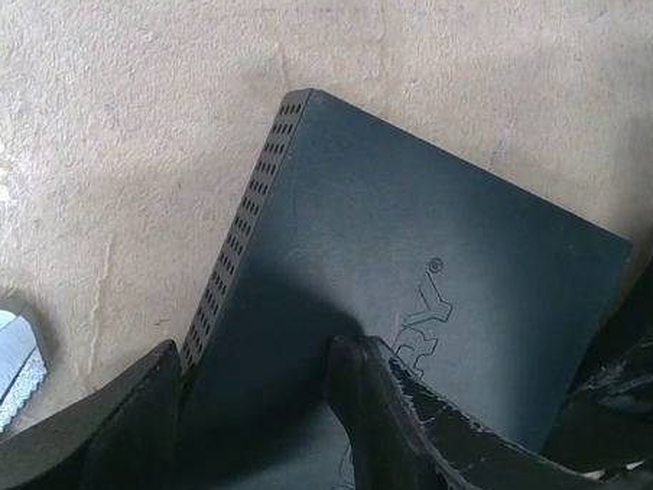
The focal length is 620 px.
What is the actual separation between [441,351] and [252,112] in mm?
76

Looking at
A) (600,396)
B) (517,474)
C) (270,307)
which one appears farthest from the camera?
(600,396)

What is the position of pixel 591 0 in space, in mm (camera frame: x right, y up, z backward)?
(76, 70, -179)

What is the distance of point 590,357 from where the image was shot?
6.77 inches

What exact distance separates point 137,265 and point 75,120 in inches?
1.48

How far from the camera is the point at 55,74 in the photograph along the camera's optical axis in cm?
14.0

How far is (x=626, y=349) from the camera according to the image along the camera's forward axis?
0.534ft

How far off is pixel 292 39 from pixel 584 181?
99 millimetres

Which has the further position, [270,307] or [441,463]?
[270,307]

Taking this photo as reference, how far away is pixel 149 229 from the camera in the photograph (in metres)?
0.153

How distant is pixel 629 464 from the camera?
0.187m

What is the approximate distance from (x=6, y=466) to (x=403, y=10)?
0.455 feet

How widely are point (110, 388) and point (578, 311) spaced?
0.398 ft

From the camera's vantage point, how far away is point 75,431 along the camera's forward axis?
86mm

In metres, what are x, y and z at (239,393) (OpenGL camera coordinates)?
(-0.020, -0.034, -0.141)

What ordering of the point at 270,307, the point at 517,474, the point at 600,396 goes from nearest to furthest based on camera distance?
the point at 517,474 < the point at 270,307 < the point at 600,396

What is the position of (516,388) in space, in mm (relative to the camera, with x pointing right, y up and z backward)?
(50, -38, -165)

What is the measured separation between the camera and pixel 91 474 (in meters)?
0.071

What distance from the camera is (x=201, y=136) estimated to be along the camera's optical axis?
0.153 m

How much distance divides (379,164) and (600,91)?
86 millimetres

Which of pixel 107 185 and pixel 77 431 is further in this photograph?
pixel 107 185

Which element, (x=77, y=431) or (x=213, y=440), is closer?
(x=77, y=431)

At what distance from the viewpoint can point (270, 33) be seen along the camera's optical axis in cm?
15.3
